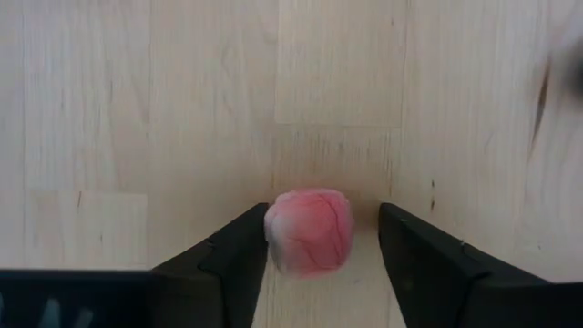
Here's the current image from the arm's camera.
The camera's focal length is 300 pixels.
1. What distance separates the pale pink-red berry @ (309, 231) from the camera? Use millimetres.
Looks like 96 millimetres.
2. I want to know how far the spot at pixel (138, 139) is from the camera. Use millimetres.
Roughly 112 millimetres.
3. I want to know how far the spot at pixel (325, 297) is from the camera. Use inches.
It's 5 inches away.
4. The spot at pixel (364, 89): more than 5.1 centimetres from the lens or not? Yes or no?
yes
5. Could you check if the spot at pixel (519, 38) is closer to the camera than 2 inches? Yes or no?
no
